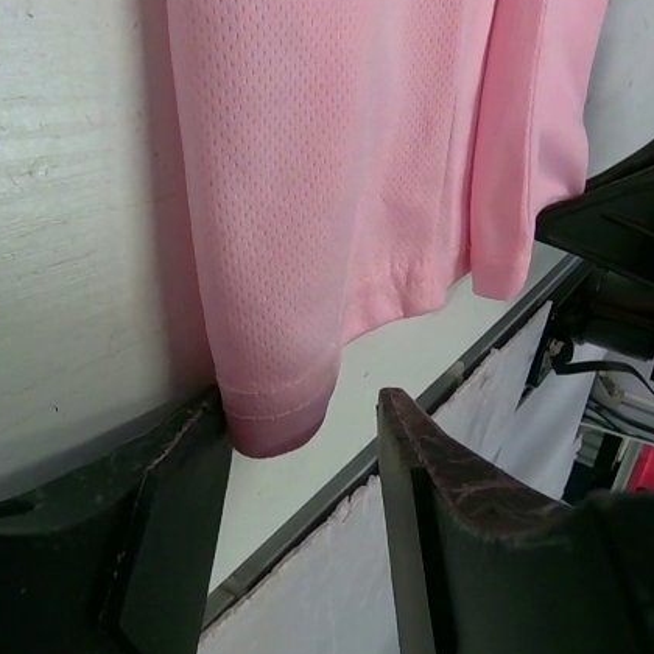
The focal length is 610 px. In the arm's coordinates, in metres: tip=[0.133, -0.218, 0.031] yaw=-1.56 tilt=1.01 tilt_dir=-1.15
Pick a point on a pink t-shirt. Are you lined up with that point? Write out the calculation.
Pink t-shirt: at (302, 184)
Spot straight below the gripper: (301, 400)
Offset right in the image ~ 0.000 m
Offset up in the image ~ 0.054 m
Image right, in the arm's axes = (cos(yaw), sin(yaw)) = (cos(-1.56), sin(-1.56)) = (0.011, -1.000)
Image up, in the arm's axes = (-sin(yaw), cos(yaw)) = (1.000, 0.011)
Move = offset right * image right + offset up * image up = 0.000 * (0.011, -1.000) + 0.054 * (1.000, 0.011) = (0.054, 0.001) m
Target = tip + move = (0.133, -0.218) + (0.054, 0.001) = (0.187, -0.217) m
Length of the move = sqrt(0.054**2 + 0.001**2) = 0.054 m
Lined up (within 0.02 m)? 0.054 >= 0.02, so no
